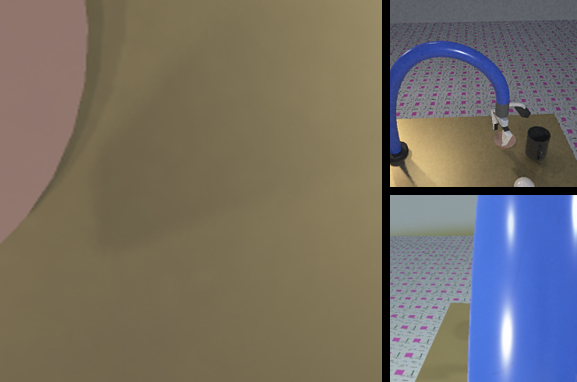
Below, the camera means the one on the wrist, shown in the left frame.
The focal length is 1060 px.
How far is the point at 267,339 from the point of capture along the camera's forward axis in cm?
18.4

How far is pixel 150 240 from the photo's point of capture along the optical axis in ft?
0.57

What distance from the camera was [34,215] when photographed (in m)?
0.17

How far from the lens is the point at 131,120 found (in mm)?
165

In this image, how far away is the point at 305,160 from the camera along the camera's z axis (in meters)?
0.17

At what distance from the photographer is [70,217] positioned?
0.557 feet

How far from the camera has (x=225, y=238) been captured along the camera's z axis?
0.18m
